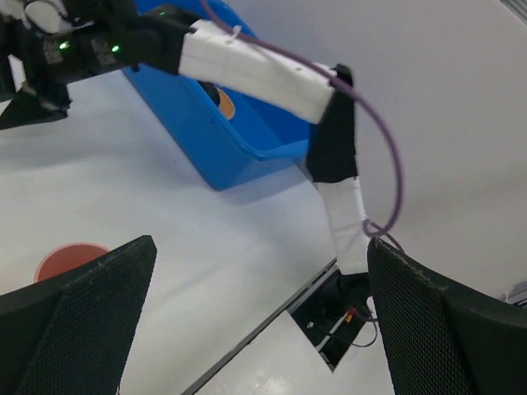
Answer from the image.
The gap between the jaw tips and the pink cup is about 12.1 in.
